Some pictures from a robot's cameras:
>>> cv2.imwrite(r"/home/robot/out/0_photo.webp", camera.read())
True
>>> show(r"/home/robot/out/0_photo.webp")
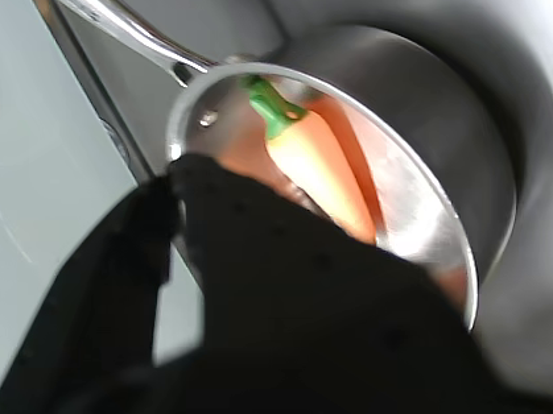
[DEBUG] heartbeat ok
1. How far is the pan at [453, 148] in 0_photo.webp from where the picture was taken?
Approx. 25 cm
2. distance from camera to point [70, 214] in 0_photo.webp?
Approx. 55 cm
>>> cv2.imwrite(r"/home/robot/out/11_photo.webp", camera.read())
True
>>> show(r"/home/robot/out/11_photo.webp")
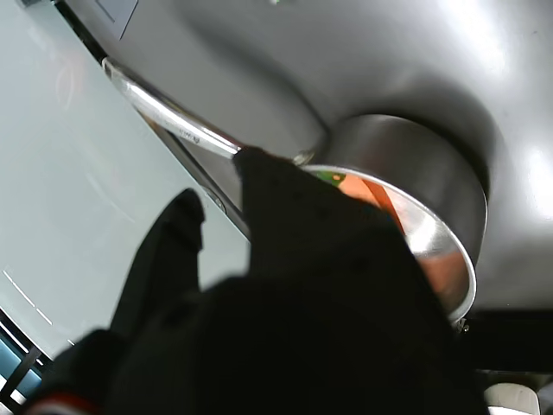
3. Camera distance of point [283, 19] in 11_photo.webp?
Approx. 30 cm
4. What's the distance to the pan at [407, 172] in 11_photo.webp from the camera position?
Approx. 24 cm
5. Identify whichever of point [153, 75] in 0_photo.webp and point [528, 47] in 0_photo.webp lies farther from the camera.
Point [153, 75] in 0_photo.webp
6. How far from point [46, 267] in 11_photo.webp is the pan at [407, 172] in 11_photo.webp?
Approx. 44 cm
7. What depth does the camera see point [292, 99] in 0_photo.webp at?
Approx. 38 cm
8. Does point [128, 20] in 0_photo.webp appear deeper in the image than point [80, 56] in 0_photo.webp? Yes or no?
No
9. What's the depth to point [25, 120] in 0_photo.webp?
Approx. 51 cm
